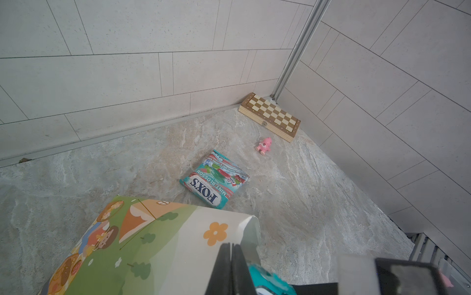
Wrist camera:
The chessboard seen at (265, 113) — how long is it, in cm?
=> 24.5
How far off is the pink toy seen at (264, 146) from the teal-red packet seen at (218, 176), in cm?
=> 20.7
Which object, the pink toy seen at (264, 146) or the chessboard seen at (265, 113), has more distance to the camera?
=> chessboard
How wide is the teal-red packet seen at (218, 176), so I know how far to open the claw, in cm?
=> 11.9
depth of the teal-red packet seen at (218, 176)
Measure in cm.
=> 45.9
